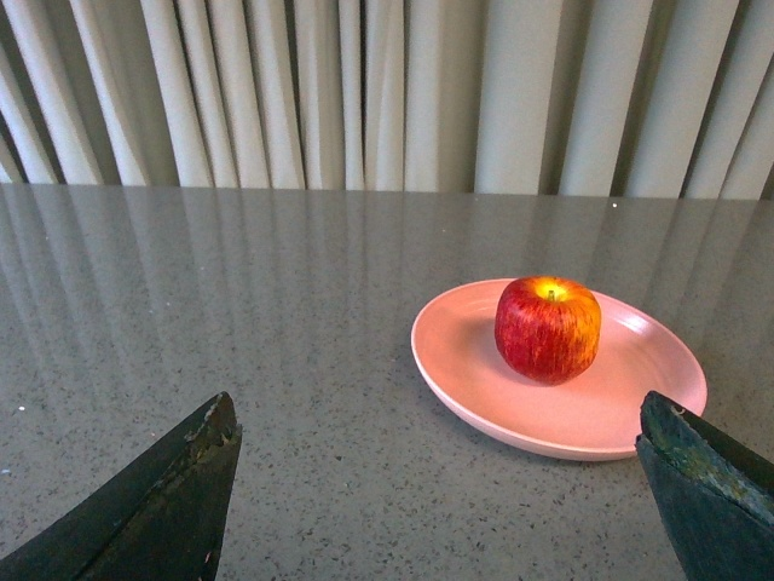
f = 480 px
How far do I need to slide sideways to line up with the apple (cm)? 9.2 cm to the right
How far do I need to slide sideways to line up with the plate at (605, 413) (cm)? 13.4 cm to the right
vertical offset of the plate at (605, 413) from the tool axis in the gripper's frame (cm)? 15.3 cm down
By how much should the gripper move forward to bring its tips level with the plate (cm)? 15.6 cm
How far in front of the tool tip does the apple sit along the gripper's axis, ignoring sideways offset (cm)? 17.5 cm
